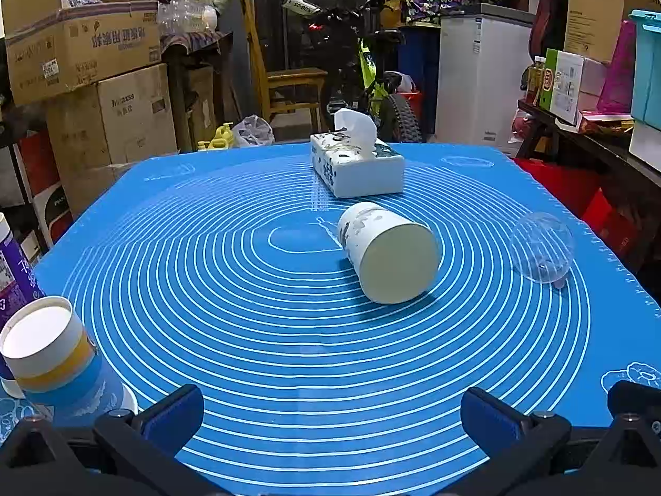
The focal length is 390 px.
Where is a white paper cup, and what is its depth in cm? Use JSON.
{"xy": [393, 254], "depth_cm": 28.5}
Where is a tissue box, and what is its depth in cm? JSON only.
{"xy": [349, 173], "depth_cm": 45.0}
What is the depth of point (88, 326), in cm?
29.2
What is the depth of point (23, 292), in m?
0.209
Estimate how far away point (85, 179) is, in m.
0.975
